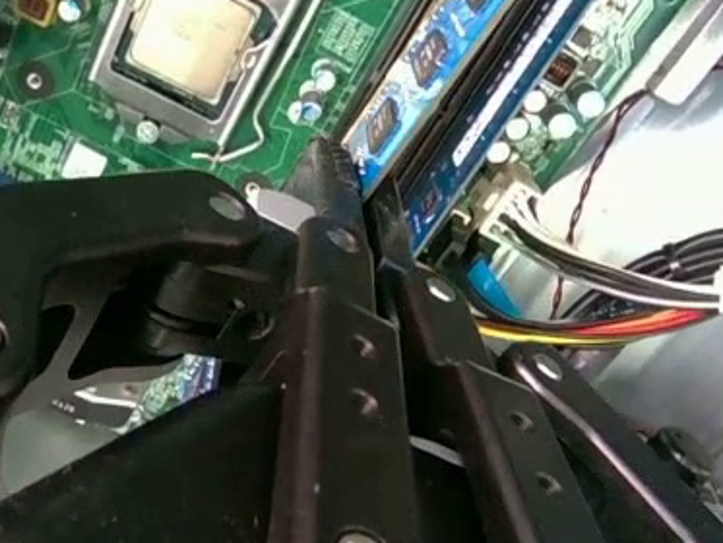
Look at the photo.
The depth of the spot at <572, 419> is 4.7 in.
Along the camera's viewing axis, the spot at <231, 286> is 4.5 in out.
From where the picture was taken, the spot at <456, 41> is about 6.1 in away.
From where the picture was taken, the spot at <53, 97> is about 8.9 in away.
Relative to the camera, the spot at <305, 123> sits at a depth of 9.2 in.
